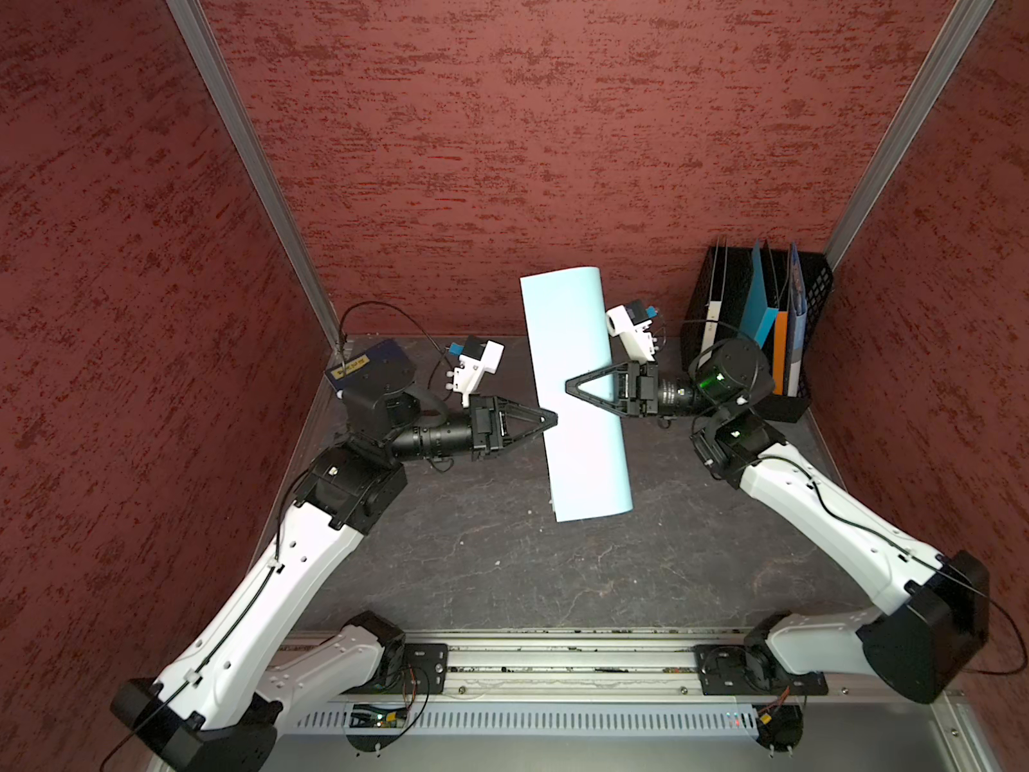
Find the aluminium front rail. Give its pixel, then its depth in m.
(494, 686), 0.743 m
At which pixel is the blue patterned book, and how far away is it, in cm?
(796, 314), 86.7 cm
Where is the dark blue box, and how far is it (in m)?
(382, 372), 0.466 m
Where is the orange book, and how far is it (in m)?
(779, 354), 0.937 m
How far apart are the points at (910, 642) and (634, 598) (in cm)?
47.1
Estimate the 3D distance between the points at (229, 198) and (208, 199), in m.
0.062
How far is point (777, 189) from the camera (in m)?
0.944
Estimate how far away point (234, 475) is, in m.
0.862
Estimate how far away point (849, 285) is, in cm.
101.5
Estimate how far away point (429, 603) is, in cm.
81.8
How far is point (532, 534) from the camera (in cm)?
89.8
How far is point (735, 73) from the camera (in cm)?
78.3
